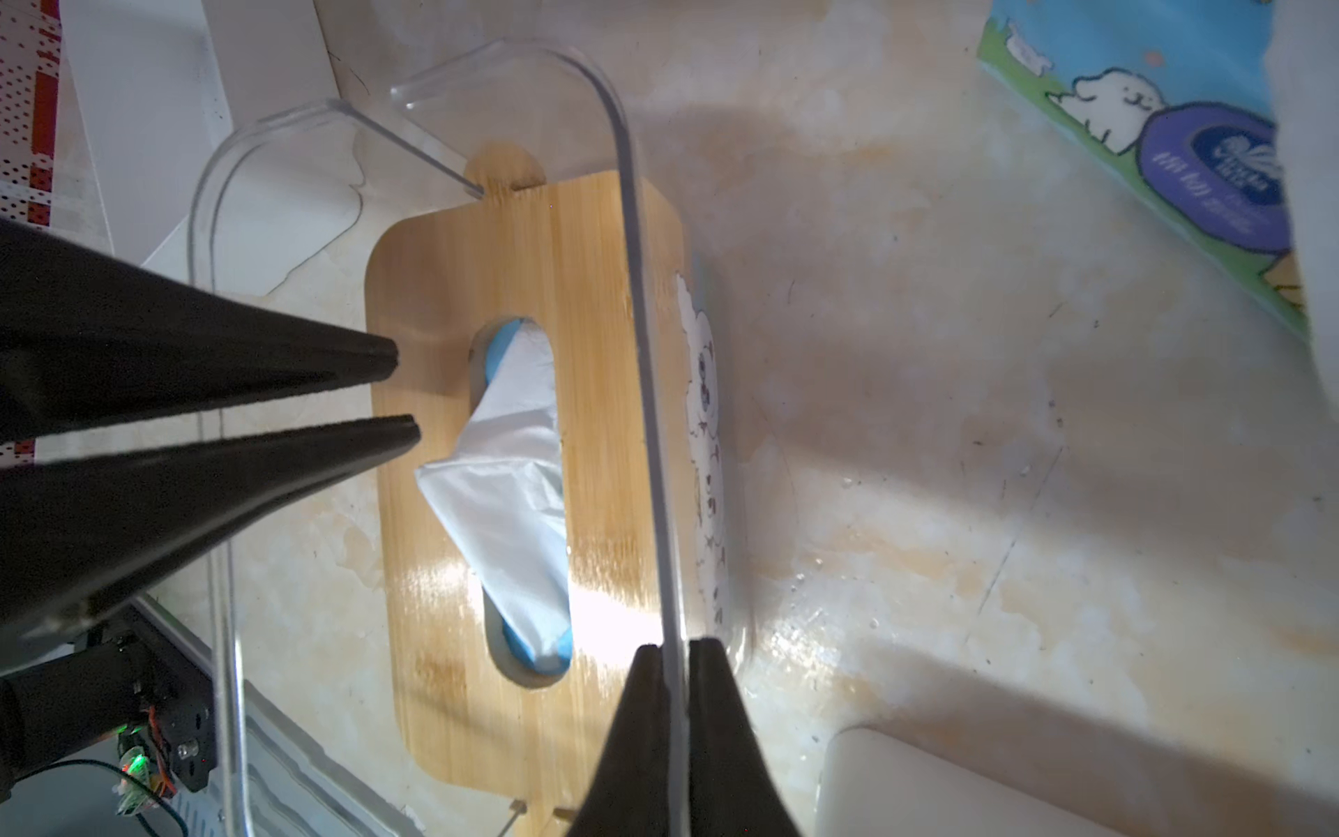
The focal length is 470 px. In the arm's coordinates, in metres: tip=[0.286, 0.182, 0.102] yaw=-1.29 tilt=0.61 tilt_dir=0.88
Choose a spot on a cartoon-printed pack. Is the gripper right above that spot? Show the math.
Cartoon-printed pack: at (1146, 74)
Where the gripper would land: (766, 558)
Gap right in the picture ≈ 0.093 m
Gap up in the picture ≈ 0.119 m
Picture right, in the arm's axes = (cos(yaw), sin(yaw)) = (cos(-1.29), sin(-1.29)) = (0.277, -0.961)
Picture up, in the arm's axes = (-sin(yaw), cos(yaw)) = (0.961, 0.277)
Move = gap right × picture right + gap up × picture up = 0.093 × (0.277, -0.961) + 0.119 × (0.961, 0.277) = (0.140, -0.056) m
New position = tip + move = (0.286, 0.182) + (0.140, -0.056) = (0.426, 0.126) m
Length of the move = √(0.140² + (-0.056)²) = 0.151 m
Lined up (within 0.02 m)? 0.151 ≥ 0.02, so no
